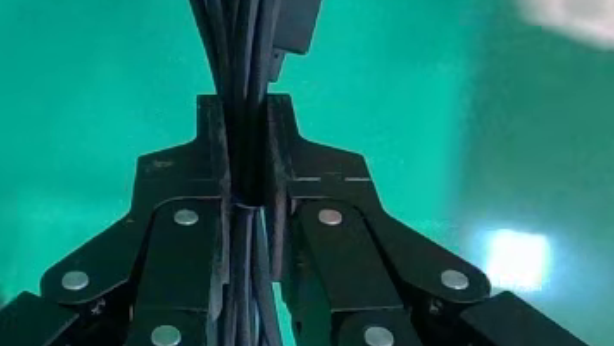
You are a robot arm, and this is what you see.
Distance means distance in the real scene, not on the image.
direct distance point 395,190–point 162,50: 6 inches.
sensor-to-point 452,150 distance: 16 inches.
depth reading for point 547,166: 18 inches.
point 418,114 distance from viewpoint: 15 inches.
point 342,83 camera range: 14 inches.
